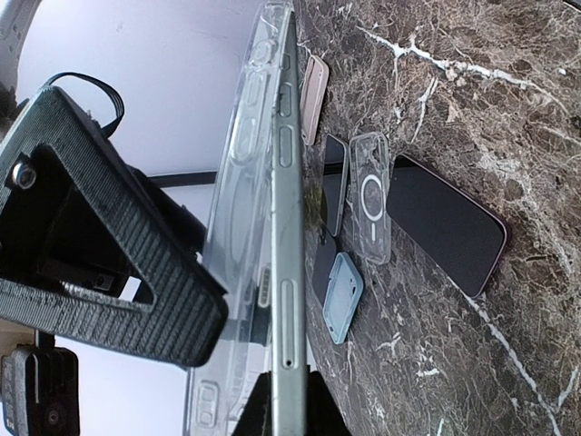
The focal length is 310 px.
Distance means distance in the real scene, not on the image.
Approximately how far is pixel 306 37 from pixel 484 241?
19.12 inches

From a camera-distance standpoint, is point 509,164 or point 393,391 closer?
point 509,164

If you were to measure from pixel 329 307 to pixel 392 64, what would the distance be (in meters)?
0.392

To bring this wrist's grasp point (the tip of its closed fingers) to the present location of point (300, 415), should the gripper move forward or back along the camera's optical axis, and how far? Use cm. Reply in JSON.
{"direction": "back", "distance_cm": 3.1}

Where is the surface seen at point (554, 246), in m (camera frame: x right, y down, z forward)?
(0.169, 0.017, 0.143)

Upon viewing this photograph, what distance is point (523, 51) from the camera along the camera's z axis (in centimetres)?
14.2

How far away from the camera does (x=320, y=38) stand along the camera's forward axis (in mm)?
455

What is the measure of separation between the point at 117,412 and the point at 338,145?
0.698 metres

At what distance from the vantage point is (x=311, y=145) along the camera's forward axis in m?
0.547

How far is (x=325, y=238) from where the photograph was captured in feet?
1.669

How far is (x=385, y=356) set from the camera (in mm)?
355

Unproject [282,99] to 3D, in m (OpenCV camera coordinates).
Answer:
(0.000, -0.029, 0.073)

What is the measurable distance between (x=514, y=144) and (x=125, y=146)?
0.932 meters

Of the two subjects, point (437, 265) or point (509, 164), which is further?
point (437, 265)

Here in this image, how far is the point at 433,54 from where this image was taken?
0.227m

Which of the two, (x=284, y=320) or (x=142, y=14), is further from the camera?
(x=142, y=14)

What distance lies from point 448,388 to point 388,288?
138 mm

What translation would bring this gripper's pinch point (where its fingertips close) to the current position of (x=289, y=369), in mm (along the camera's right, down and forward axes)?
(-1, -23, -33)

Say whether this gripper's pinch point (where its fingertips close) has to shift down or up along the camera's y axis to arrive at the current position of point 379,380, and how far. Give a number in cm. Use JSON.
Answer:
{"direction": "down", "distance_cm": 16.3}

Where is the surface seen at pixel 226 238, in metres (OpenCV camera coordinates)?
(-0.014, 0.005, 0.075)

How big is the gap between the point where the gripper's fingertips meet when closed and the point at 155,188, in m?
0.101

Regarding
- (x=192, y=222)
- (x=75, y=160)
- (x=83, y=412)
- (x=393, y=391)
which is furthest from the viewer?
(x=83, y=412)

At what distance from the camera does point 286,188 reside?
0.218 ft

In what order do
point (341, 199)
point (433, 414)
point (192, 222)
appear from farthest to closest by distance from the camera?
point (341, 199) → point (433, 414) → point (192, 222)

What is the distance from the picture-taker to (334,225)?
46.8cm

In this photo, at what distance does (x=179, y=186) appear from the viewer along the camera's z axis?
970 millimetres

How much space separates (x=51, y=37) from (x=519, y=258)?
92.5 cm
